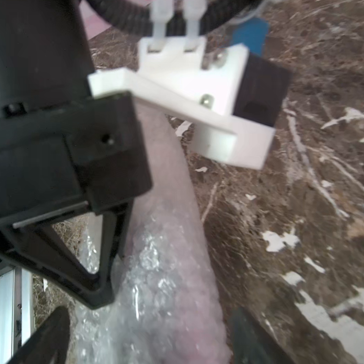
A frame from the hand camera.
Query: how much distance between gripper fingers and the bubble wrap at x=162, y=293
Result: roughly 2 centimetres
